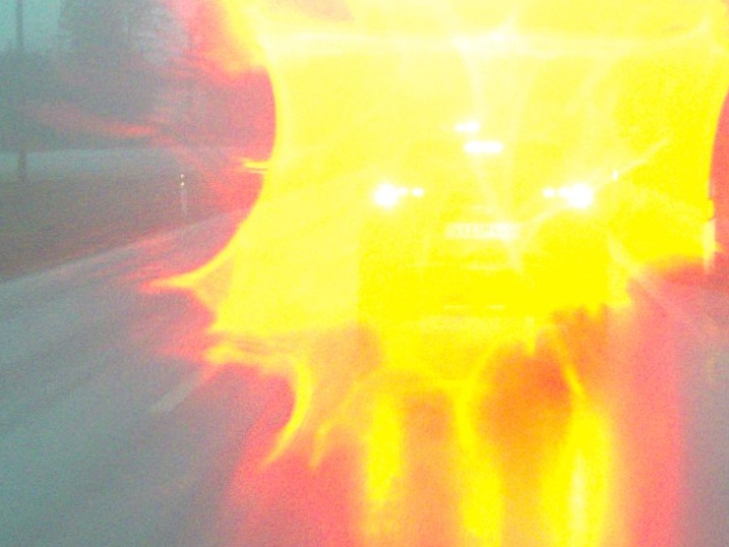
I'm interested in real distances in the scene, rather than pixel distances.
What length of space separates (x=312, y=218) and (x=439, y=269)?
0.91m

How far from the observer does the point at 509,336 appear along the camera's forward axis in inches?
888

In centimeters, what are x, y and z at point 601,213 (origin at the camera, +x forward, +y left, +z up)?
(2249, -158, 39)

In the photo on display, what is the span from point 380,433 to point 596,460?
1.46 m

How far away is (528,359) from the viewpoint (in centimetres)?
2249

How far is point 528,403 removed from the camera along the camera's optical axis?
22.7 metres

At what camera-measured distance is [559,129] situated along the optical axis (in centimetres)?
2239

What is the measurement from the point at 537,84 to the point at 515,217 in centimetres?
91

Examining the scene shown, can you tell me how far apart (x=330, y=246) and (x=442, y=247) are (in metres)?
0.75

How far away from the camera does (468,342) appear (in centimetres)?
2249

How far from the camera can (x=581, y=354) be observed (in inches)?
888

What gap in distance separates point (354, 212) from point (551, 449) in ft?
6.73

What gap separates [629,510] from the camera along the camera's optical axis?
73.7 feet

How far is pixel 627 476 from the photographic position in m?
22.5

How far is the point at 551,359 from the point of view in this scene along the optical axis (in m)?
22.5

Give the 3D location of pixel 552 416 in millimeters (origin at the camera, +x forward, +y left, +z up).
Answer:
(22622, -1259, -952)

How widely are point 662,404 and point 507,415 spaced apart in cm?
104

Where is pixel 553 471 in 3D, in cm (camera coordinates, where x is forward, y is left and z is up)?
(2251, -126, -131)
